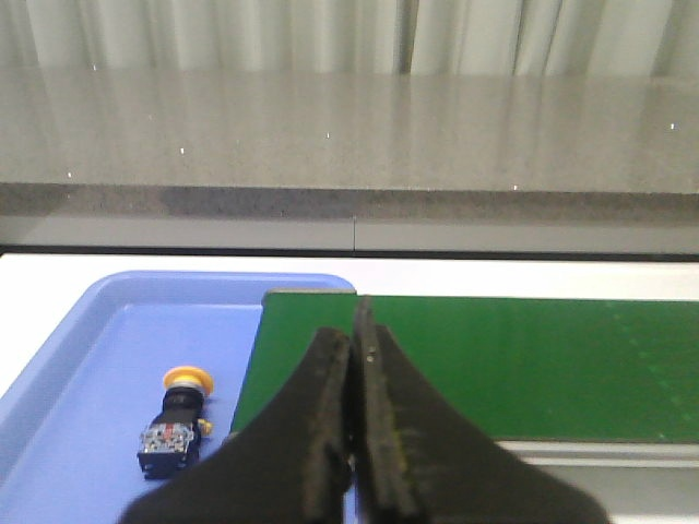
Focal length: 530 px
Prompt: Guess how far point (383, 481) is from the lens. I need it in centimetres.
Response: 6.8

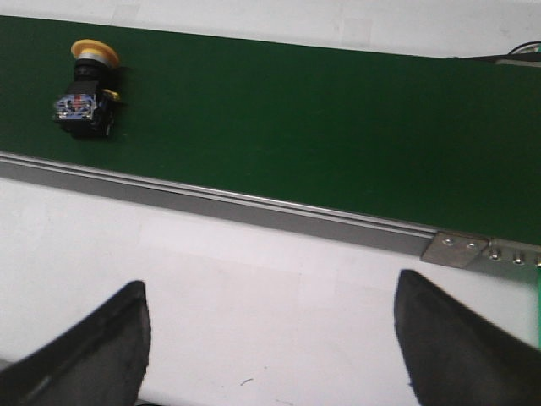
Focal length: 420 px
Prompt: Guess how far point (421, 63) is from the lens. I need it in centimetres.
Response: 34.6

